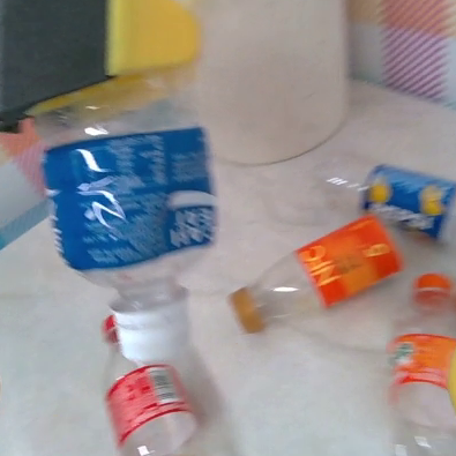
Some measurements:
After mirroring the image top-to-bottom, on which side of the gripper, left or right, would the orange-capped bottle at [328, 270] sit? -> right
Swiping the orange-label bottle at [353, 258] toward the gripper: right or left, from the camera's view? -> left
